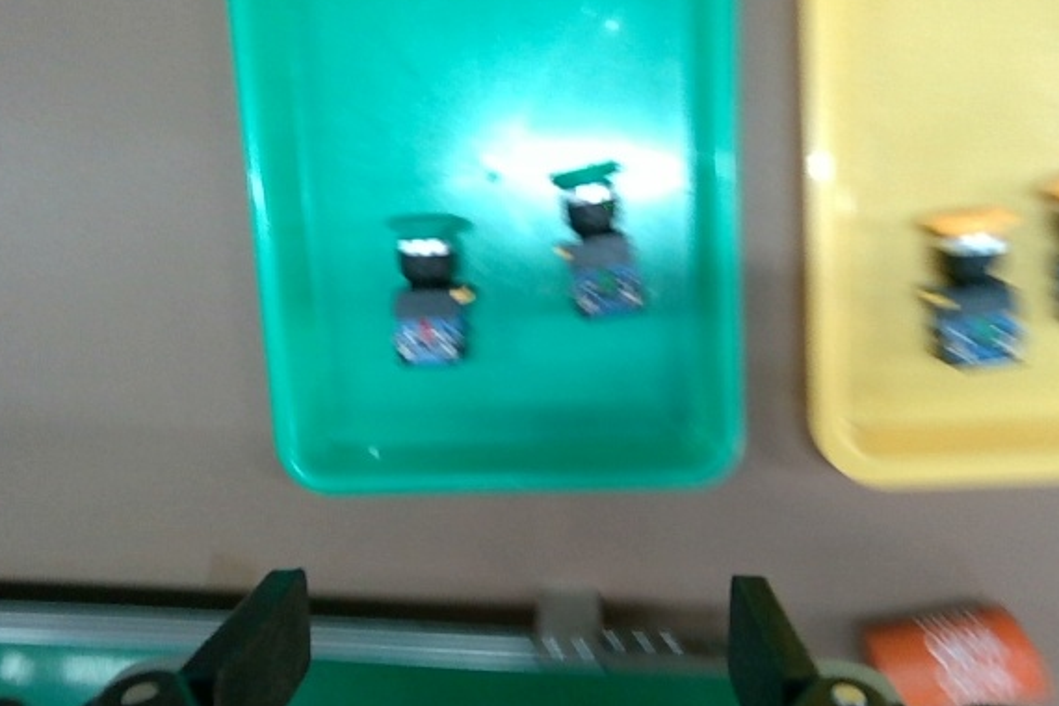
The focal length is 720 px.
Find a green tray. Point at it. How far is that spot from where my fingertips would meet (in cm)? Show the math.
Where the fingertips would meet: at (525, 593), depth ~ 16.4 cm
Green tray: at (446, 45), depth ~ 38.0 cm
Ahead = object depth - fingertip depth = 38.0 - 16.4 = 21.6 cm
Right of the fingertips ~ -5.6 cm
Down from the fingertips ~ -21.2 cm
Straight-line distance = sqrt(ahead**2 + right**2 + down**2) = sqrt(21.6**2 + (-5.6)**2 + (-21.2)**2) = 30.8 cm
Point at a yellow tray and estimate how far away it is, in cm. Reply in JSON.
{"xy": [983, 17], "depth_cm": 36.1}
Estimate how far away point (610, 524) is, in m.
0.415
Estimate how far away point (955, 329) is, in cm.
36.3
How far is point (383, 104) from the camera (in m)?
0.387
